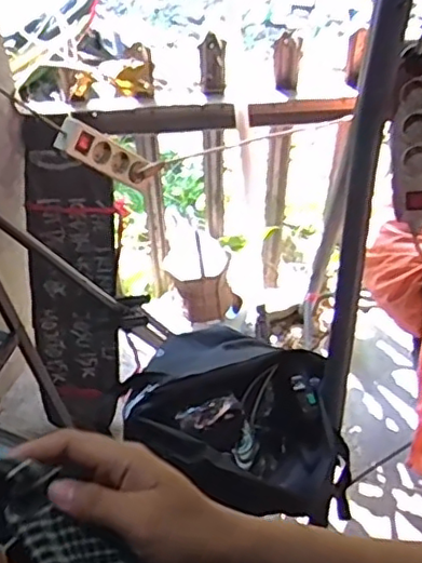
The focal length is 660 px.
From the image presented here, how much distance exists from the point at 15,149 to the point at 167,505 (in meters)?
1.231

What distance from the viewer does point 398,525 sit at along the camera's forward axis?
1.540 meters

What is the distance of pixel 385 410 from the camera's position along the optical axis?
1.770 metres

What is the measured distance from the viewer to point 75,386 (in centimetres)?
167.3

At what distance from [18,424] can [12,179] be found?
63.9cm

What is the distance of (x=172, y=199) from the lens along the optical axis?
2.969 metres

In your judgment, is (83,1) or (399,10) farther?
(83,1)

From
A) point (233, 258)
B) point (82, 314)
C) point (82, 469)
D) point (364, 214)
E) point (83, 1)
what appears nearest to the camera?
point (82, 469)

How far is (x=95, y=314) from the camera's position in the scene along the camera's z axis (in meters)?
1.624

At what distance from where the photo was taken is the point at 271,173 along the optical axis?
1713 millimetres

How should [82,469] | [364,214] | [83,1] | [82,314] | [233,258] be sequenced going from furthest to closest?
[83,1]
[233,258]
[82,314]
[364,214]
[82,469]

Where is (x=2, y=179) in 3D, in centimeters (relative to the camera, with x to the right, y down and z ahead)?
(-46.7, -22.7, 146.1)

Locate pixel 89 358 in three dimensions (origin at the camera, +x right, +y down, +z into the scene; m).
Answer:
(-0.311, 0.195, 1.663)

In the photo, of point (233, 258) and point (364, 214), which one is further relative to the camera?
point (233, 258)

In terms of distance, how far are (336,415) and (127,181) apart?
0.543 m

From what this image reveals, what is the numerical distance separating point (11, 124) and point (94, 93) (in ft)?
0.647

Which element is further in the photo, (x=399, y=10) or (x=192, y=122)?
(x=192, y=122)

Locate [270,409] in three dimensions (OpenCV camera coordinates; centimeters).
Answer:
(9.3, 20.1, 104.7)

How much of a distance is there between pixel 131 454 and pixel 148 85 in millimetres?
1083

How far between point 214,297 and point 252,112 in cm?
50.2

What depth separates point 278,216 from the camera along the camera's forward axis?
5.946 feet

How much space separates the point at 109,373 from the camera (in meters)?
1.677

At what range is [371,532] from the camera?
1.533 meters
